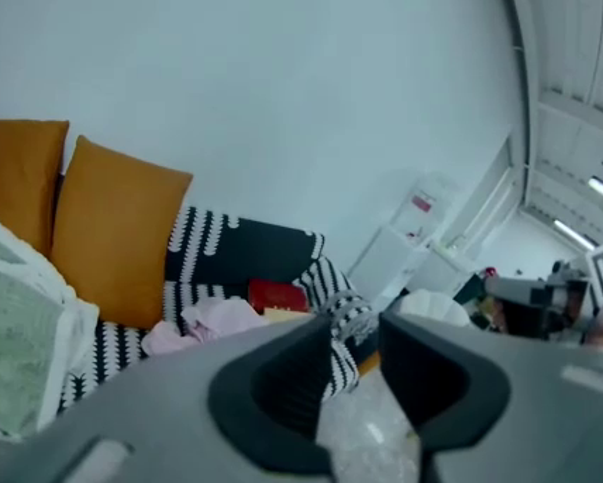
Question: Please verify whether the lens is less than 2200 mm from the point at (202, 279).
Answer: Yes.

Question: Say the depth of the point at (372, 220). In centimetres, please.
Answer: 138.6 cm.

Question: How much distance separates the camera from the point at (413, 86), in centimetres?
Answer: 88.2 cm.

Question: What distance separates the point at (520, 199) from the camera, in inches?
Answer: 140.3 in.

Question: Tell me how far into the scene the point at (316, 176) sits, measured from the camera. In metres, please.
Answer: 1.023 m.

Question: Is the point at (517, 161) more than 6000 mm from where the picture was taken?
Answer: No.

